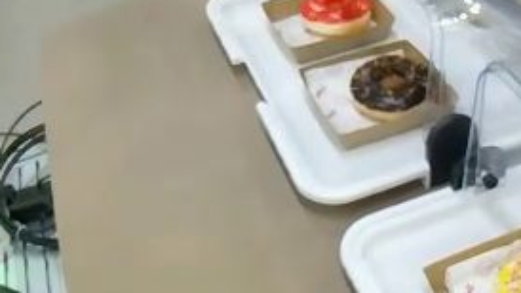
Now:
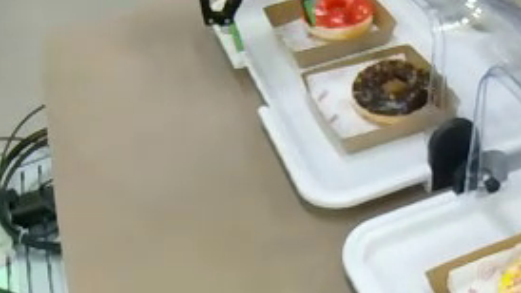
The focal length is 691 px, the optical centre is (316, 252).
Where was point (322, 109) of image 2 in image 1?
[320, 105]
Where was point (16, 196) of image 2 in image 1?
[13, 192]
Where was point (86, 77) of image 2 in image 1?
[84, 72]
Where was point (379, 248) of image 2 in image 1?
[377, 244]
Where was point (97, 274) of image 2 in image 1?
[94, 270]
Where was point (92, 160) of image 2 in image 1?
[89, 156]
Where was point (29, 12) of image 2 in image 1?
[27, 8]
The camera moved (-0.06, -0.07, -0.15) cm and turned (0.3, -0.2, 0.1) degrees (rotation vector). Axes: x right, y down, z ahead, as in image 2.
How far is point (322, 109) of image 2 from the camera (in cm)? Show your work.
Same point in image 1: (320, 105)
Lens distortion: small
With the camera's turn undone = (320, 105) rotated by (-0.3, 0.2, -0.1) degrees = (322, 109)
Disparity in x = 322 − 322 = 0 px, too small to triangulate
Depth ≈ 76.9 cm
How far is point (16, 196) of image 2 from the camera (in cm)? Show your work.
Same point in image 1: (13, 192)
Lens distortion: too large to triangulate
Depth ≈ 92.5 cm
